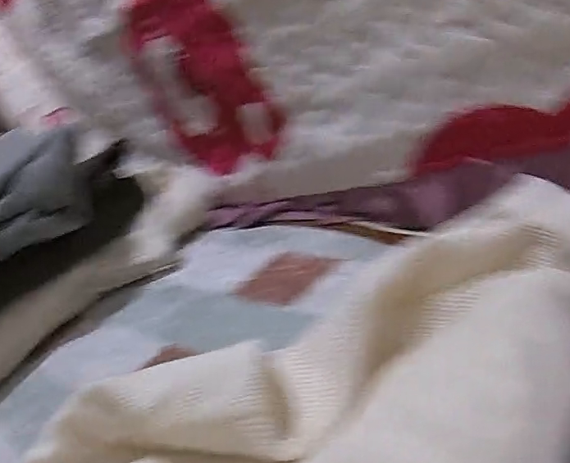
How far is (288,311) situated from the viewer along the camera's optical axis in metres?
0.427

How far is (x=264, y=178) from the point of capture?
0.580 metres

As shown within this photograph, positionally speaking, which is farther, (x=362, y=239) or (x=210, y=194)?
(x=210, y=194)

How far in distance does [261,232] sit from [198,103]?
0.152 meters

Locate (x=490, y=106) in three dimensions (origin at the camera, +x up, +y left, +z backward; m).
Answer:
(0.086, -0.128, -0.377)

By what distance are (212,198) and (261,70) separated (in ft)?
0.541

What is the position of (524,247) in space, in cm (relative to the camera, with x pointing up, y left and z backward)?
(-0.4, -10.6, -26.0)

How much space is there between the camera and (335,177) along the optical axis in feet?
1.681

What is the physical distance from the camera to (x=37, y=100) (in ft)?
2.824

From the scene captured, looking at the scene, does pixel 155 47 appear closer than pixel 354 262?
No

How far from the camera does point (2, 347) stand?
19.20 inches

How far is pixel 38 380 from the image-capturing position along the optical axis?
1.536ft

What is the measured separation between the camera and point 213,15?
522 mm

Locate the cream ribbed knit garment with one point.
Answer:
[446,392]

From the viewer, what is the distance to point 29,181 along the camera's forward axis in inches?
18.79

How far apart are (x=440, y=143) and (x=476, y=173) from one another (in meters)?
0.034

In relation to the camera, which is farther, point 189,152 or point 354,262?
point 189,152

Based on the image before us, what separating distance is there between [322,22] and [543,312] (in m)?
0.296
